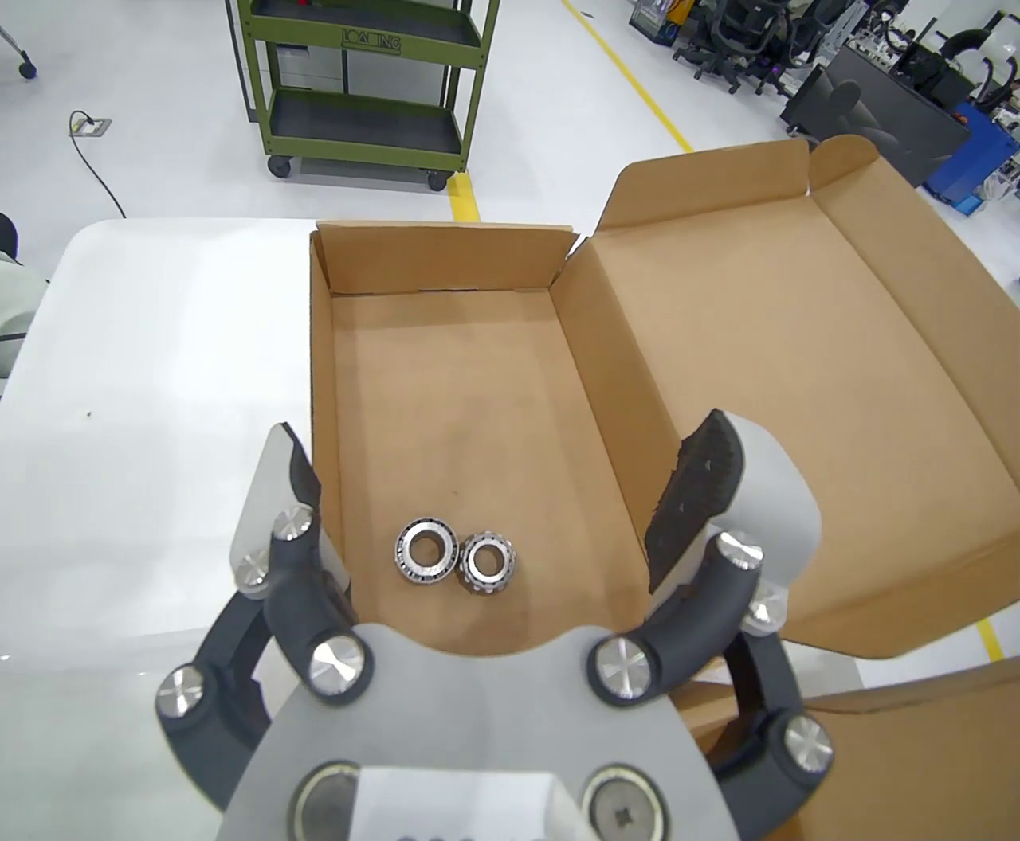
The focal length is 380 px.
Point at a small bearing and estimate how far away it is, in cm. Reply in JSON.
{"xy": [426, 526], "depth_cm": 23.3}
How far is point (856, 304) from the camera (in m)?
0.265
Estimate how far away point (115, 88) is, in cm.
128.2
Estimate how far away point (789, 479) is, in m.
0.078
